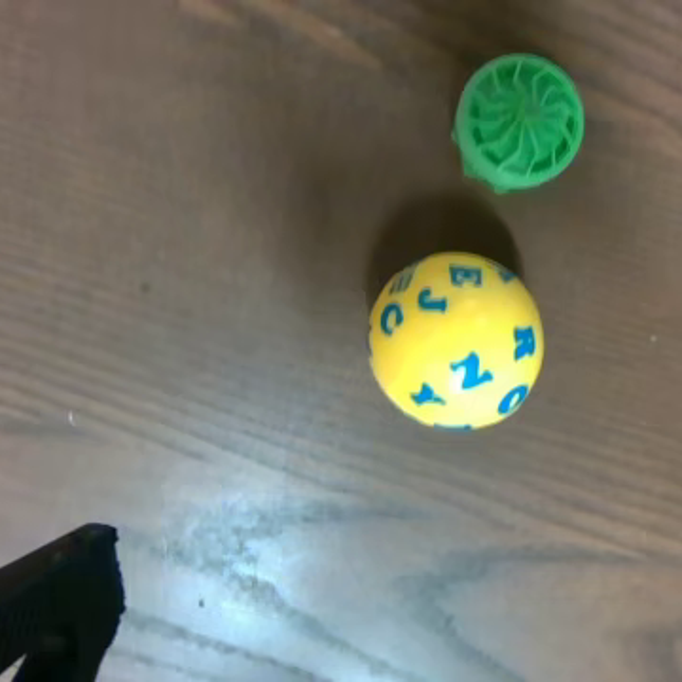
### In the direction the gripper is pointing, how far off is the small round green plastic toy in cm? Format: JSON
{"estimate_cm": 18.6}

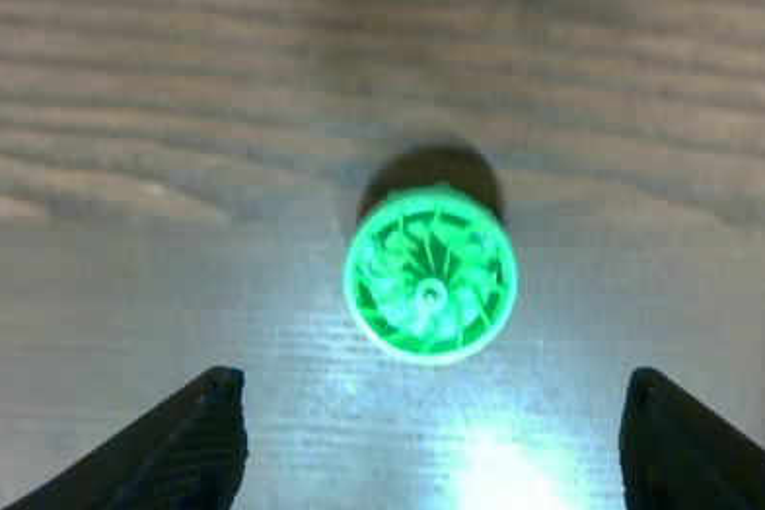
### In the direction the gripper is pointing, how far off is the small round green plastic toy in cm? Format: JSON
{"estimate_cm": 8.2}

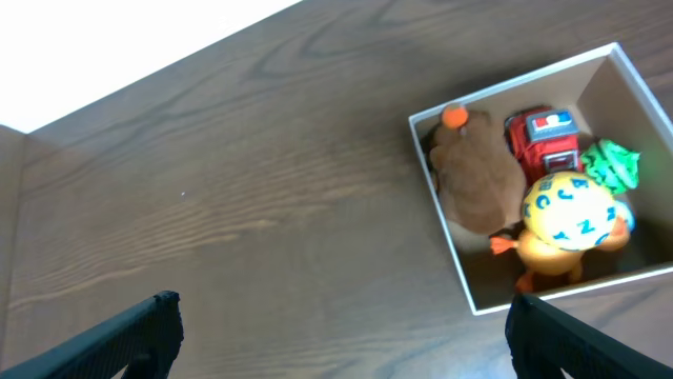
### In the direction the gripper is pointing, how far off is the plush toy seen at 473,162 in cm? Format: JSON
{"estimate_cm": 21.0}

